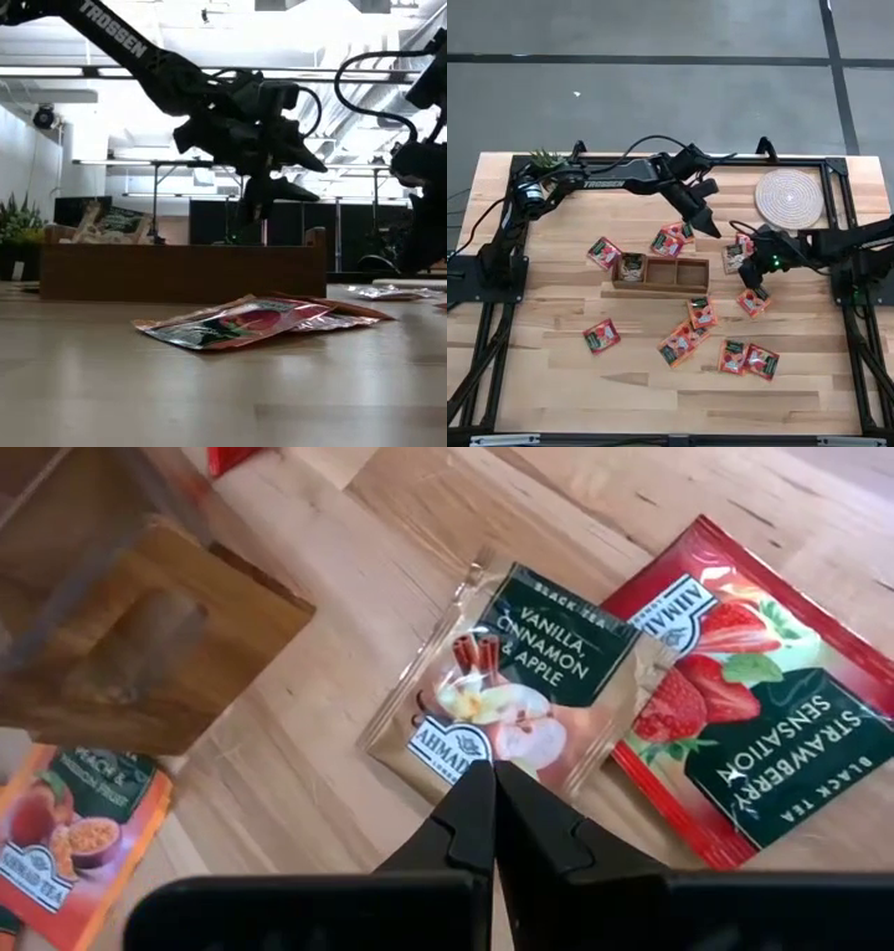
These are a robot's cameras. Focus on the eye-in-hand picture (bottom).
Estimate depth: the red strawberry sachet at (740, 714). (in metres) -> Around 0.115 metres.
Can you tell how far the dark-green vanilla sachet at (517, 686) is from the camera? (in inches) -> Around 5.1 inches.
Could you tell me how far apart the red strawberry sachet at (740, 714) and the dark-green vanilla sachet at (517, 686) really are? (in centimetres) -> Around 5.7 centimetres.
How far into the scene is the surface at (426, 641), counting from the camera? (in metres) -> Around 0.151 metres.
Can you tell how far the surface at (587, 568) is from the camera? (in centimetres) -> Around 14.0 centimetres.
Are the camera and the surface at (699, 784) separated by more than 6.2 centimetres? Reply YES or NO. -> YES.
